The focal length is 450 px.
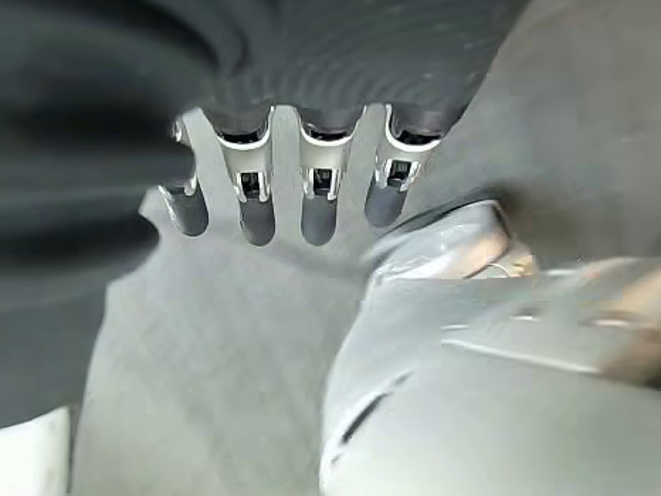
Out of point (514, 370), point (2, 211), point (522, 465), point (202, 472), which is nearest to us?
point (2, 211)

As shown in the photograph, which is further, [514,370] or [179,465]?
[179,465]

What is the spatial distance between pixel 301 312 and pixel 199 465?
0.415 metres

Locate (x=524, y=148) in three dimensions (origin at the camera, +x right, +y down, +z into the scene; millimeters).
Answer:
(236, -119, 604)

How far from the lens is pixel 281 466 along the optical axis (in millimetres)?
797

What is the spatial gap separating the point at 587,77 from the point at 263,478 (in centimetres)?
79.8

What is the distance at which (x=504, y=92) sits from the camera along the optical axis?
59.5 centimetres

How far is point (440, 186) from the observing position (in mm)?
626

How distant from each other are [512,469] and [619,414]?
0.033 metres

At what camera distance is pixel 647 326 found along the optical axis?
0.168 meters

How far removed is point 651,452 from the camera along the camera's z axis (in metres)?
0.119

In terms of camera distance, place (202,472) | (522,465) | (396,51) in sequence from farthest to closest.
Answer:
1. (202,472)
2. (522,465)
3. (396,51)

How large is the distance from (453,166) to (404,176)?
476 millimetres

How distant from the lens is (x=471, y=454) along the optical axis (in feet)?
0.459

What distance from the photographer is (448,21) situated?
0.073 meters

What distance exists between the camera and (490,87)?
59.6 cm

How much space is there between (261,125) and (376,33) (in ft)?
0.207

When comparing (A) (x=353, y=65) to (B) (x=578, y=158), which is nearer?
(A) (x=353, y=65)

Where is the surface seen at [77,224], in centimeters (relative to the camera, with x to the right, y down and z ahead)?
(-3.2, -0.3, 5.5)

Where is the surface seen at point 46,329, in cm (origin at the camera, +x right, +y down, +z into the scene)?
(-3.8, 1.1, 5.5)

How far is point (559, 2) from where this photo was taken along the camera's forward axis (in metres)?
0.568

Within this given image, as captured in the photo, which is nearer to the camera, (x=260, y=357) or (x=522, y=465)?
(x=522, y=465)

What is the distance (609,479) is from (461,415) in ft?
0.152
